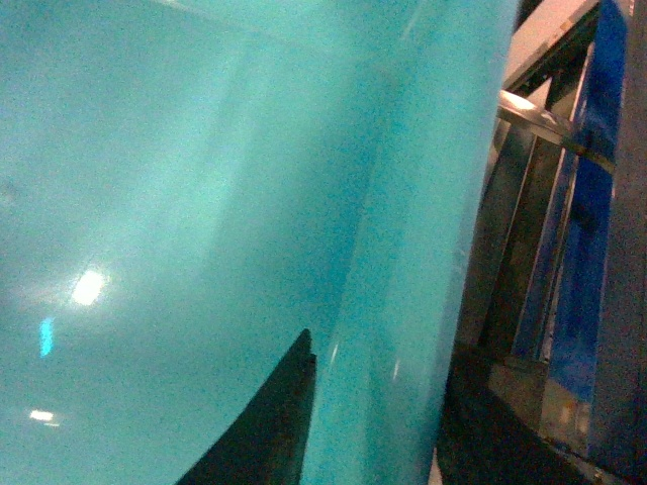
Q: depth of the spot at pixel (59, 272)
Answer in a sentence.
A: Relative to the camera, the spot at pixel (59, 272) sits at a depth of 6.3 inches.
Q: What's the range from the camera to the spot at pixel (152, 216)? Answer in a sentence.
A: The spot at pixel (152, 216) appears at a camera distance of 6.6 inches.
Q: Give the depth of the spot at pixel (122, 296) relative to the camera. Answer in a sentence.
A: Measured from the camera, the spot at pixel (122, 296) is 6.3 inches away.
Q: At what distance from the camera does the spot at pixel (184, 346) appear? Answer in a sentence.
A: Seen from the camera, the spot at pixel (184, 346) lies at a depth of 6.3 inches.
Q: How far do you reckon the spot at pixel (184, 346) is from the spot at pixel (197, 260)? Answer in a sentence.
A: The 3D distance between the spot at pixel (184, 346) and the spot at pixel (197, 260) comes to 1.4 inches.
